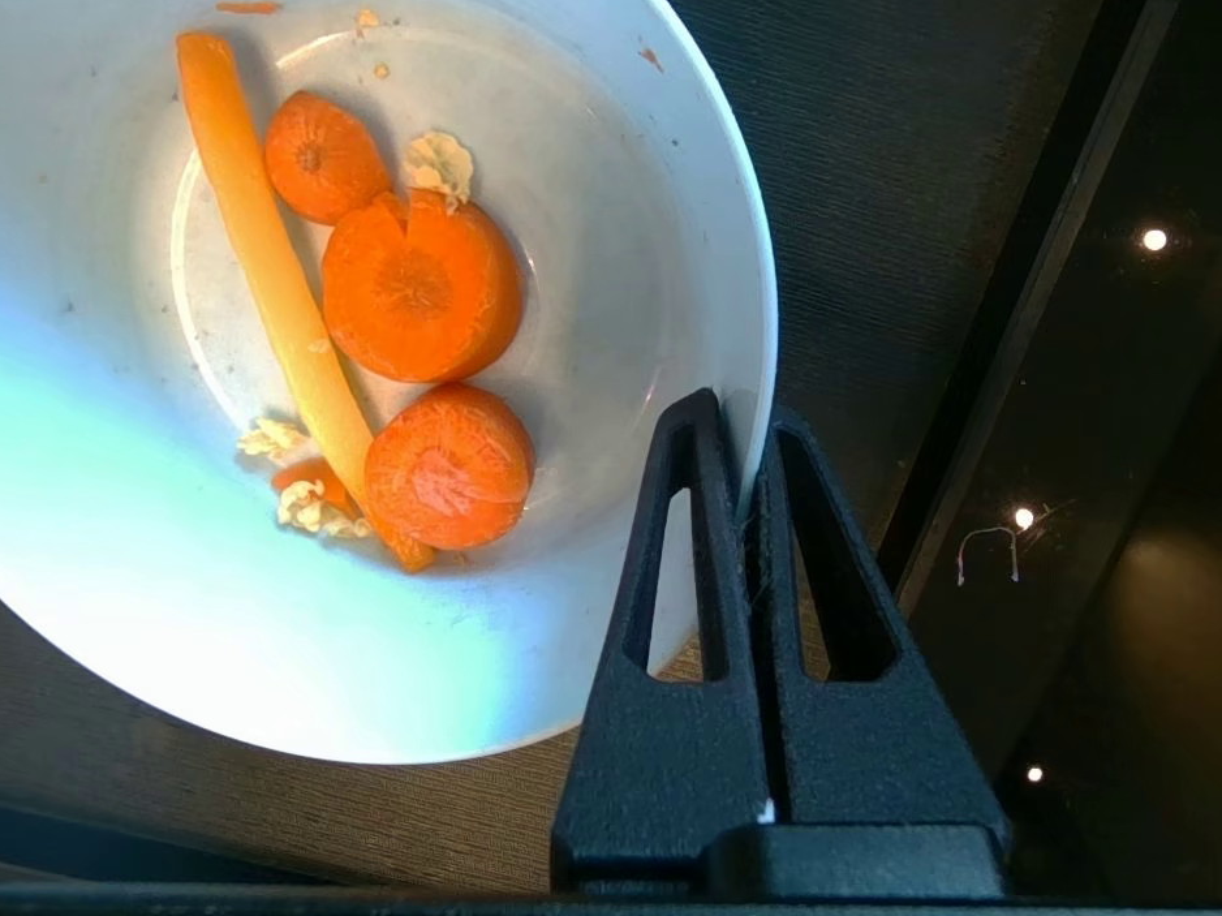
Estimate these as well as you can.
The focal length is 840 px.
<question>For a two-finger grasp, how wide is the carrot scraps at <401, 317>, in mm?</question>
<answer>I'd estimate 34 mm.</answer>
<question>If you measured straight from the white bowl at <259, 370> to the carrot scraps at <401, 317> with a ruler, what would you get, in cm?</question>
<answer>Roughly 3.2 cm.</answer>
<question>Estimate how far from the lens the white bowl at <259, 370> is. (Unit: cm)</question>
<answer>Approximately 15.4 cm.</answer>
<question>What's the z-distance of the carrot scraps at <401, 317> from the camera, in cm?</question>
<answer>Looks like 14.3 cm.</answer>
